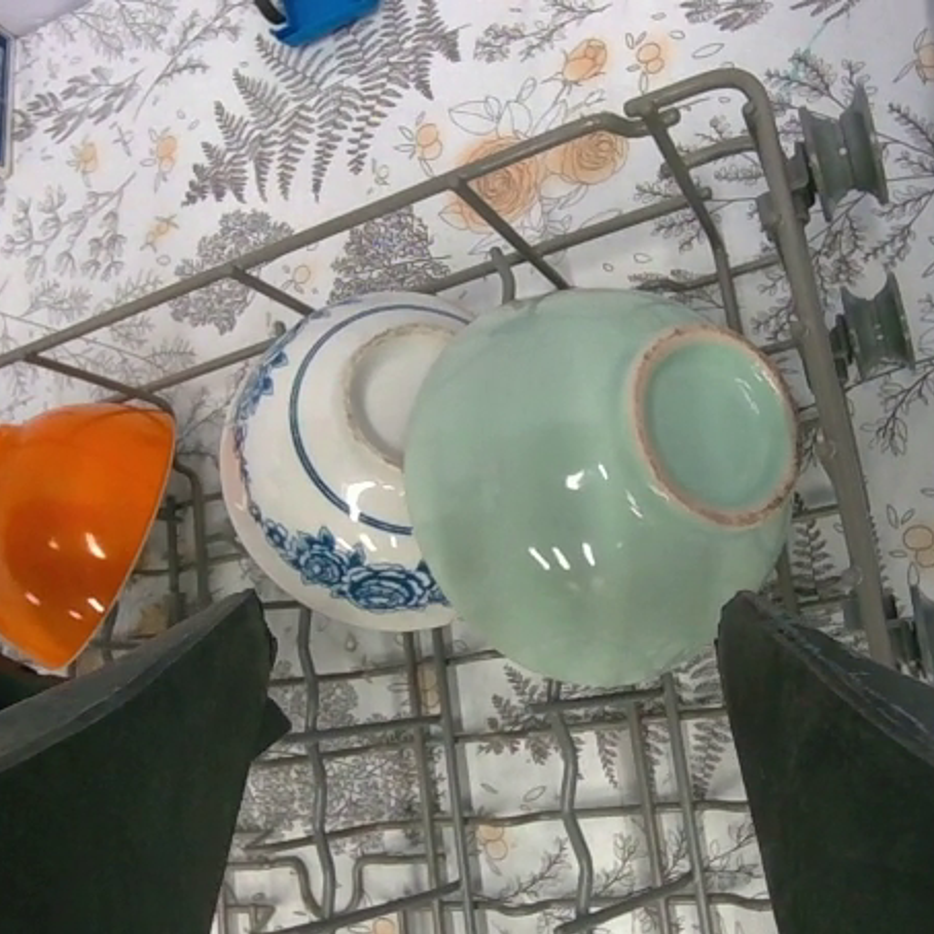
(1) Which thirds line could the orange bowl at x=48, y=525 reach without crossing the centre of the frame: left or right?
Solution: left
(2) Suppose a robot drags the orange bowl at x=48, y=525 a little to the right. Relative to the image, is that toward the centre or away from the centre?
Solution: toward the centre
